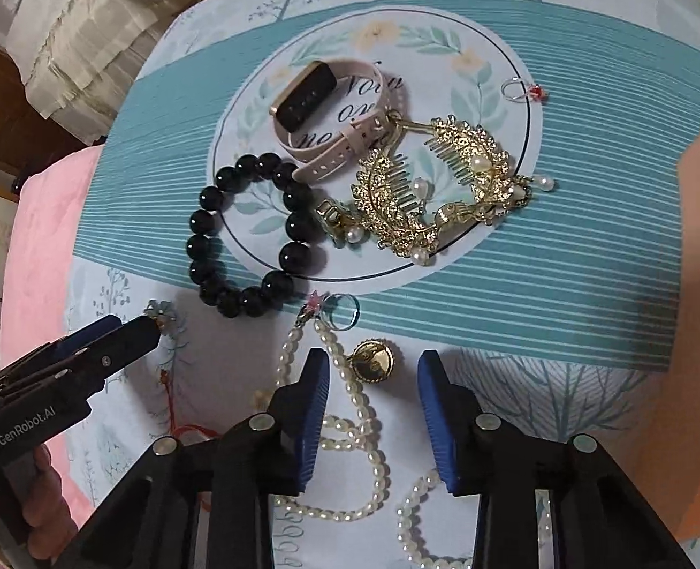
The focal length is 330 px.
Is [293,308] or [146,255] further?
[146,255]

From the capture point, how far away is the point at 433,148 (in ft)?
0.472

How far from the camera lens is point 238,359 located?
16.6cm

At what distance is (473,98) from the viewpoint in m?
0.140

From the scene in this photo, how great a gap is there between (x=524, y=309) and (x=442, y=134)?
0.089 m

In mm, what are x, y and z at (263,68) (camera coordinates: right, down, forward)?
(-69, -163, 203)

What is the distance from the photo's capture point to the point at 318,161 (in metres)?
0.149

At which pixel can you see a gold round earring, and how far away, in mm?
(373, 361), 139 mm

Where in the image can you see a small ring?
[519,89]

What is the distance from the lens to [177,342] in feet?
0.609

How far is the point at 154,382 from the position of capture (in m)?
0.191

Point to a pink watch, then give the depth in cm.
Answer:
[324,115], 17.2 cm

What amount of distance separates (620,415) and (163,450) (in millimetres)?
164

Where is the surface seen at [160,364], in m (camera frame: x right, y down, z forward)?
(-0.128, 0.053, 0.190)

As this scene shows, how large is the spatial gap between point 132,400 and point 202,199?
0.160 metres

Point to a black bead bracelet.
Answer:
(249, 233)

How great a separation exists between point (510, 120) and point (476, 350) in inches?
4.39

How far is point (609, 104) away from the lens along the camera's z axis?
0.112 metres

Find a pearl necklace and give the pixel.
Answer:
[350, 426]

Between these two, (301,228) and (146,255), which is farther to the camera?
(146,255)

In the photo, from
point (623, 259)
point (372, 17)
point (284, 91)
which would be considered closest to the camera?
point (623, 259)

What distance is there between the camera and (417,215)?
142 millimetres

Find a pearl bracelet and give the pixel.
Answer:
(421,523)
